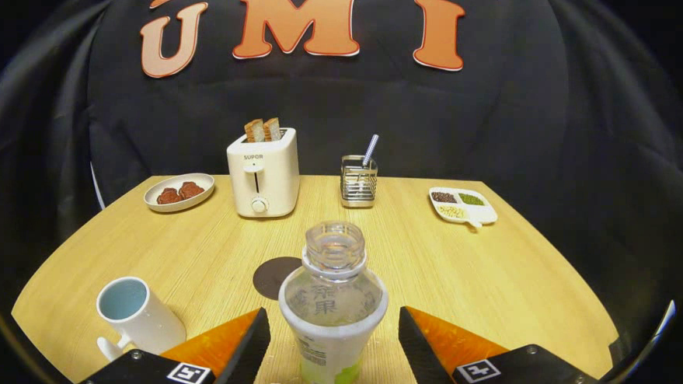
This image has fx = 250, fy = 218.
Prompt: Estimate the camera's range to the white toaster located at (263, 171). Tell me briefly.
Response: Roughly 0.425 m from the viewpoint.

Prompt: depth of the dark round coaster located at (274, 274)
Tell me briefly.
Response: I'd estimate 0.332 m.

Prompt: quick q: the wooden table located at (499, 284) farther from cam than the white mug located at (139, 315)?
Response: Yes

